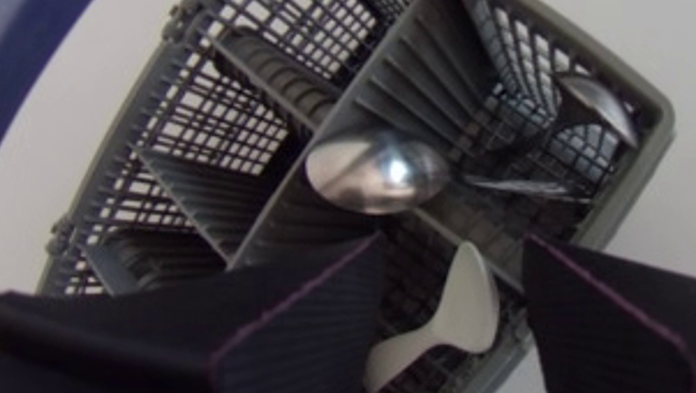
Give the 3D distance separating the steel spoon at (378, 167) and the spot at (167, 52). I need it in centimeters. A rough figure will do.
9

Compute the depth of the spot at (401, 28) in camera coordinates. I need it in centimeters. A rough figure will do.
14

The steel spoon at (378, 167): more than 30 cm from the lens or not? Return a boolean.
False

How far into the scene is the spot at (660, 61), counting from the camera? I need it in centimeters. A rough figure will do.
21

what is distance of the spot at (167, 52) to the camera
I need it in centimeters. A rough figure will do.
18

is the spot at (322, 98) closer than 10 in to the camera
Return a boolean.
True

